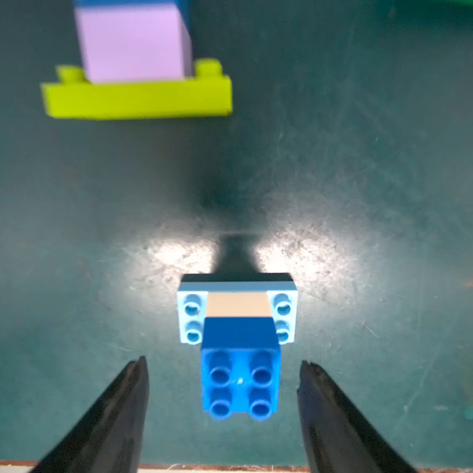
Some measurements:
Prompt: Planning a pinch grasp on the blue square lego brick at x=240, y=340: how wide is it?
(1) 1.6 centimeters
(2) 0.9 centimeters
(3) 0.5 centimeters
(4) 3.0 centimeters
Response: (4)

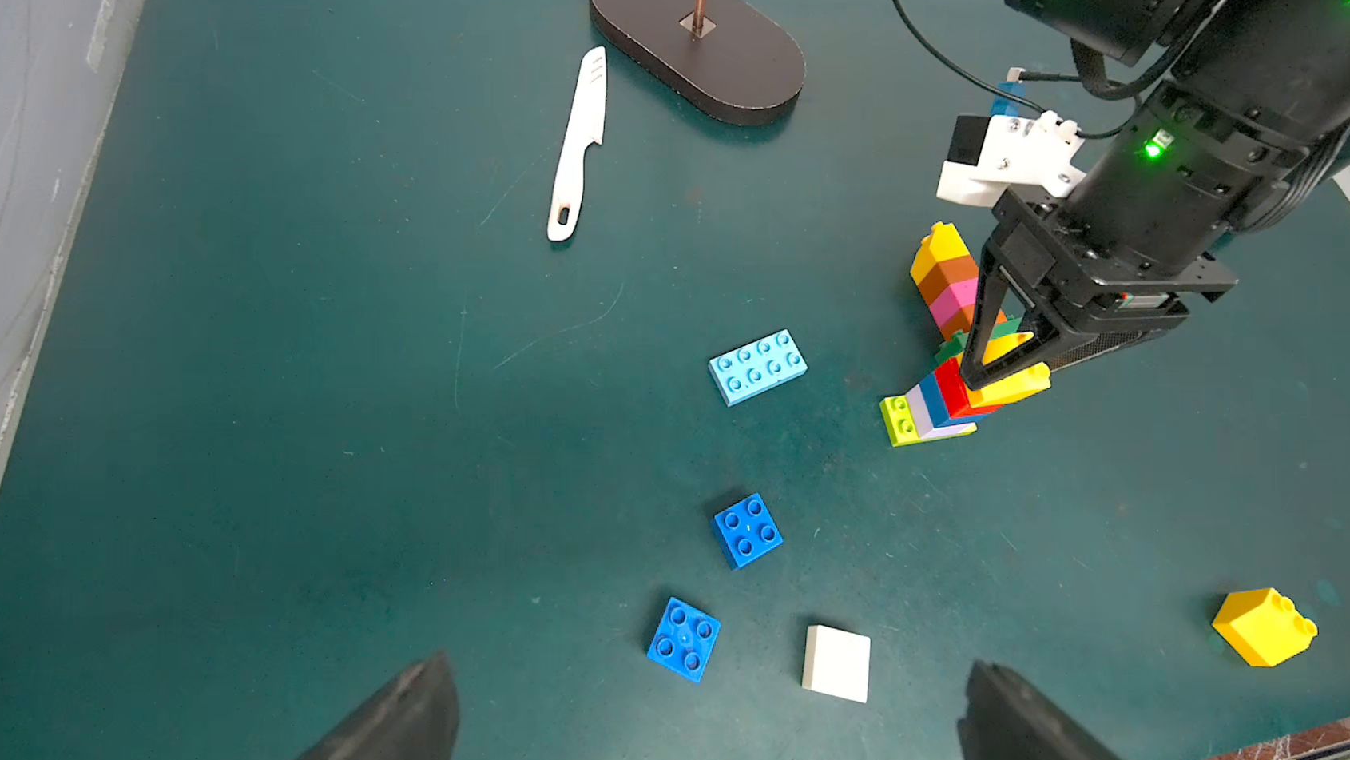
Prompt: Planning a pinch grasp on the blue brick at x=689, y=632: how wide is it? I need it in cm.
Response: 3.2 centimeters

